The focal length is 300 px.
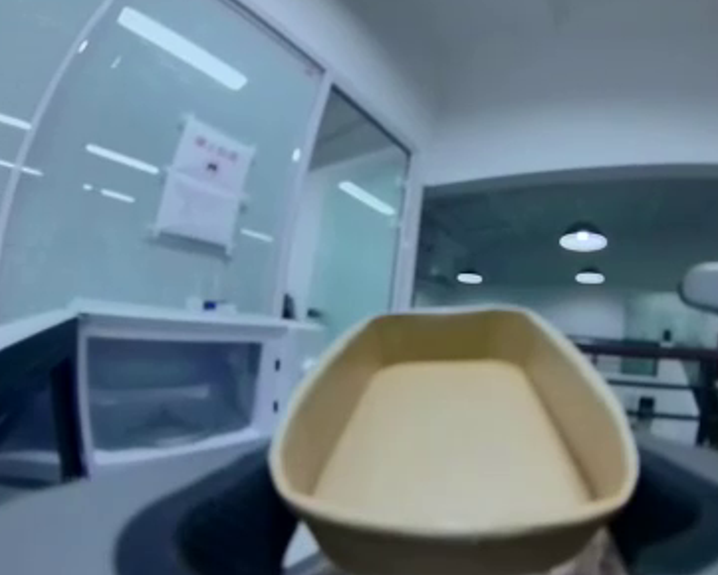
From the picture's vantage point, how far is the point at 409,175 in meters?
2.159

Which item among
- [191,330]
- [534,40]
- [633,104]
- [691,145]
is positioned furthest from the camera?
[534,40]

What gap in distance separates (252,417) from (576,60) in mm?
2764

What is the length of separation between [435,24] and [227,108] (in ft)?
6.809

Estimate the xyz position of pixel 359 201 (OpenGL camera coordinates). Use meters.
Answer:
(-0.007, 0.620, -2.149)

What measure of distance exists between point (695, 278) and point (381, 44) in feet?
7.940

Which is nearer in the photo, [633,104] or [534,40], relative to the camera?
[633,104]

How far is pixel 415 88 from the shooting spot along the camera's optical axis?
210.8 centimetres

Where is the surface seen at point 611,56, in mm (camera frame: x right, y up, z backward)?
(1663, 1731, -1312)

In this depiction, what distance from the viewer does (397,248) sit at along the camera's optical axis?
2.104 metres

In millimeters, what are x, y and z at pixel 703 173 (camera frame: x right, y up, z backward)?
(1976, 735, -958)

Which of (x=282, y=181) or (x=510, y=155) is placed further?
(x=510, y=155)

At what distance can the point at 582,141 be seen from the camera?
1.447 metres

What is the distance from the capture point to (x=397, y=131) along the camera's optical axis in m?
2.020

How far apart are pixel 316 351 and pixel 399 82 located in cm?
218.9

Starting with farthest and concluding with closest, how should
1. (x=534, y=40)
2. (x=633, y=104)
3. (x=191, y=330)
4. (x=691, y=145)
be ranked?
1. (x=534, y=40)
2. (x=633, y=104)
3. (x=691, y=145)
4. (x=191, y=330)

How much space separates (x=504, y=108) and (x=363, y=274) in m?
1.667

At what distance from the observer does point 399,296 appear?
2.113 m

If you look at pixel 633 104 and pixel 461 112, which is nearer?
pixel 633 104

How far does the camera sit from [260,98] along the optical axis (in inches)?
51.05

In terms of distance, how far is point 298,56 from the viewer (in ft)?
4.600

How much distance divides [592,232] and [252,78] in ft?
10.836

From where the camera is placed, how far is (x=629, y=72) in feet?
4.012
